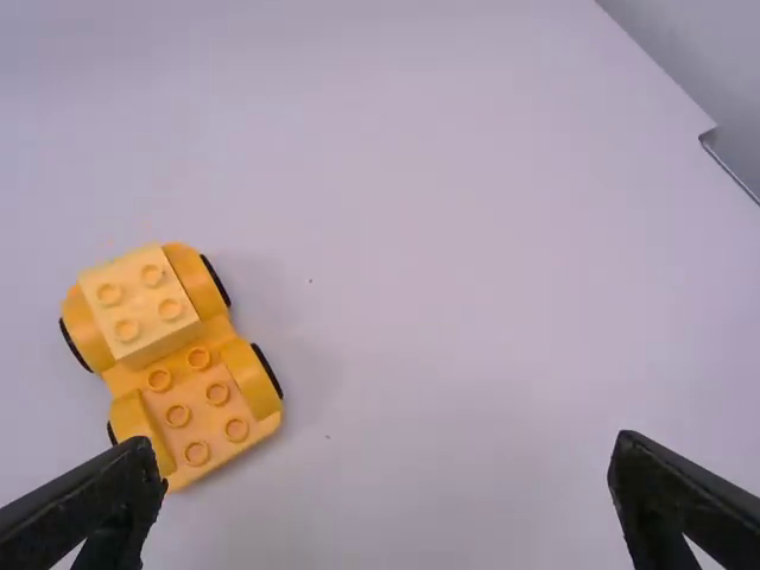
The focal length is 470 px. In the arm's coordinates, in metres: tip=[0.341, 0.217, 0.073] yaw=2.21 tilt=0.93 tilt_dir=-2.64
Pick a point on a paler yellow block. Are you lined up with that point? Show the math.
Paler yellow block: pixel (146, 323)
Spot straight below the gripper: (338, 492)
Error right in the image: about -0.076 m
Error up in the image: about 0.054 m
Image right, in the arm's axes = (cos(yaw), sin(yaw)) = (cos(2.21), sin(2.21)) = (-0.597, 0.803)
Image up, in the arm's axes = (-sin(yaw), cos(yaw)) = (-0.803, -0.597)
Move = error right * image right + error up * image up = -0.076 * (-0.597, 0.803) + 0.054 * (-0.803, -0.597) = (0.002, -0.093) m
Target = tip + move = (0.341, 0.217) + (0.002, -0.093) = (0.343, 0.124) m
Distance to move = sqrt(0.002^2 + (-0.093)^2) = 0.093 m
Lined up (within 0.02 m)? 0.093 >= 0.02, so no
